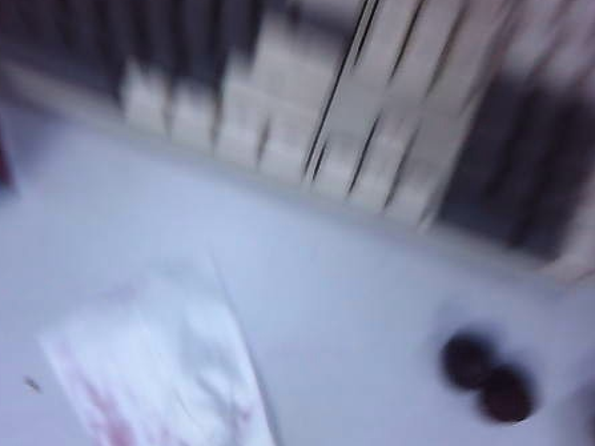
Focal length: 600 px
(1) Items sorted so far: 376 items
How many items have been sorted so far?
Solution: 376 items
(2) What distance is point (318, 76) from the camera at? A rough figure will do.
Solution: ~297 millimetres
(3) In this picture, how far from the camera is the spot at (364, 366)? A rough figure will do.
Solution: ~328 millimetres
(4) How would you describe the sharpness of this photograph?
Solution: Blurry, apparently from motion
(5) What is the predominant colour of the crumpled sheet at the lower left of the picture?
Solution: White
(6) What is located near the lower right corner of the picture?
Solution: There are two small, dark, rounded objects touching each other.
